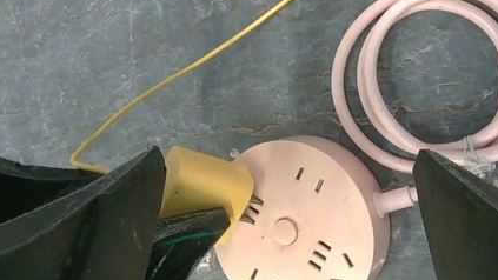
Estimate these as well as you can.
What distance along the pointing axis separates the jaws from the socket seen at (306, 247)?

17 millimetres

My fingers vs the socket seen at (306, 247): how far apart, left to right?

8 millimetres to the right

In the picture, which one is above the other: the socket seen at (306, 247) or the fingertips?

the fingertips

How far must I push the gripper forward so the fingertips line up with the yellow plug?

34 millimetres

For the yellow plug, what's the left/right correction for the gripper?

44 millimetres to the left

